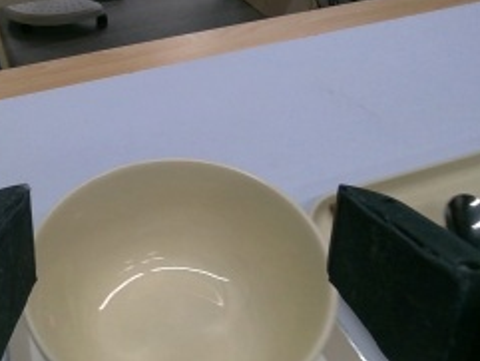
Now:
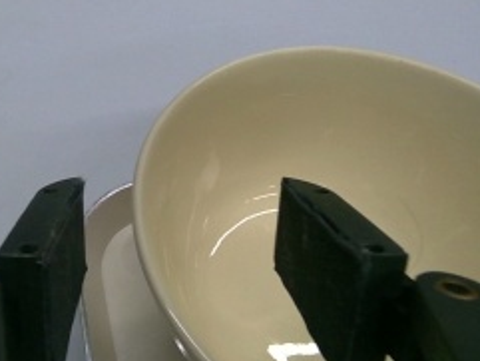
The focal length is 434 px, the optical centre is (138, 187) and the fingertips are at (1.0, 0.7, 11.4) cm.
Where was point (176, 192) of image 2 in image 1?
[62, 266]
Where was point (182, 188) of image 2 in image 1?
[68, 263]
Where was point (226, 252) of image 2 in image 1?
[114, 305]
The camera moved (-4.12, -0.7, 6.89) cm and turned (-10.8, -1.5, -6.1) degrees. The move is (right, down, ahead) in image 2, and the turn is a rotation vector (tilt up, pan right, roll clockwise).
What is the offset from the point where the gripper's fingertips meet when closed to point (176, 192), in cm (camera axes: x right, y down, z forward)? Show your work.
In image 1: (62, 266)
Lens distortion: small
With the camera's turn undone = (62, 266) rotated by (10.8, 1.5, 6.1) degrees = (71, 176)
Disparity in x = 71 - 176 = -105 px
Pixels from centre = 71 - 138 = -67 px
Depth = (focal length × move right - pixels from centre × move ahead) / disparity = (434 × (-4.12) - (-67) × 6.89) / (-105) = (-1788.08 - (-461.63)) / (-105) = -1326.45 / (-105) = 12.6 cm
Right of the camera = (x - centre x) × depth / focal length = (176 - 138) × 12.6 / 434 = 1.1 cm
Down from the camera = (y - centre y) × depth / focal length = (192 - 187) × 12.6 / 434 = 0.1 cm
Offset = (right, down, depth) - fingertips = (1.1, 0.1, 12.6) - (1.0, 0.7, 11.4) = (0.1, -0.6, 1.2) cm
Would closing now pinch that exact spot? maybe
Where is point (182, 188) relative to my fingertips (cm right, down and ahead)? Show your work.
In image 1: (68, 263)
Lens distortion: small
With the camera's turn undone = (68, 263) rotated by (10.8, 1.5, 6.1) degrees = (77, 173)
Disparity in x = 77 - 182 = -105 px
Pixels from centre = 77 - 138 = -61 px
Depth = (focal length × move right - pixels from centre × move ahead) / disparity = (434 × (-4.12) - (-61) × 6.89) / (-105) = (-1788.08 - (-420.29)) / (-105) = -1367.79 / (-105) = 13.0 cm
Right of the camera = (x - centre x) × depth / focal length = (182 - 138) × 13.0 / 434 = 1.3 cm
Down from the camera = (y - centre y) × depth / focal length = (188 - 187) × 13.0 / 434 = 0.0 cm
Offset = (right, down, depth) - fingertips = (1.3, 0.0, 13.0) - (1.0, 0.7, 11.4) = (0.3, -0.7, 1.6) cm
Would closing now pinch that exact spot? no
